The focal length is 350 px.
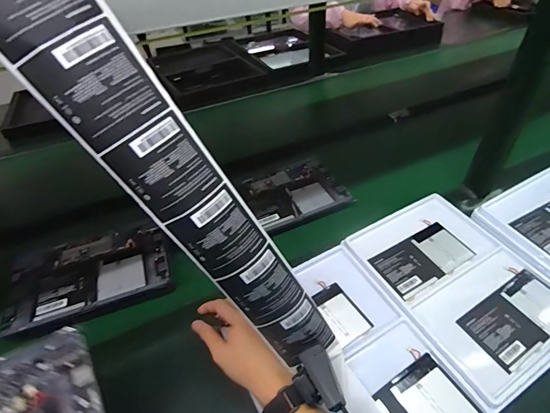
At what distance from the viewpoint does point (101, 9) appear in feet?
0.926

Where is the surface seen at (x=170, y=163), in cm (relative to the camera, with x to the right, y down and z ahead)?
(-9.3, -3.8, 31.7)

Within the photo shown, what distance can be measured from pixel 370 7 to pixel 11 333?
1636 mm

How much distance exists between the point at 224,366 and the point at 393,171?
53.7 cm

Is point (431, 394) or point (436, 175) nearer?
point (431, 394)

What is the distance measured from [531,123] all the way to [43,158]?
4.283 feet

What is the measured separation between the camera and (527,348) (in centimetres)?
46.8

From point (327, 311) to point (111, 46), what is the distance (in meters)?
0.426

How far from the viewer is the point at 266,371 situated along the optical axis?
40.7 cm

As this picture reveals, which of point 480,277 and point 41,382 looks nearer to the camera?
point 41,382

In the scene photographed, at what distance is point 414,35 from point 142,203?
126.0 cm

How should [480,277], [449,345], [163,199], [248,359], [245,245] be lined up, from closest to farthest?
1. [163,199]
2. [245,245]
3. [248,359]
4. [449,345]
5. [480,277]

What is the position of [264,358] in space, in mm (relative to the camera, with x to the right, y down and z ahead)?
(-11, 182, 414)

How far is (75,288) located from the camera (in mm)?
596

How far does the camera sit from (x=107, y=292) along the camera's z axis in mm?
584

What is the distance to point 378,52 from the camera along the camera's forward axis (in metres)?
1.221

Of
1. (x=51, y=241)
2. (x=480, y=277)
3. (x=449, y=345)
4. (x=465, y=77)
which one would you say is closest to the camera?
(x=449, y=345)

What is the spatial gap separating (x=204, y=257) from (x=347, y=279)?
0.934 ft

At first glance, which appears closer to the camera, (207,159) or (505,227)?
(207,159)

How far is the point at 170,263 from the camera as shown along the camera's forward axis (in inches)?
24.39

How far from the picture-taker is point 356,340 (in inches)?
19.29

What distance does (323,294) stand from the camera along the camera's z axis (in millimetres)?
539

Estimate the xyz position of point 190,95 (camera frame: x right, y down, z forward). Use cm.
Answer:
(-24.1, -31.9, 102.4)
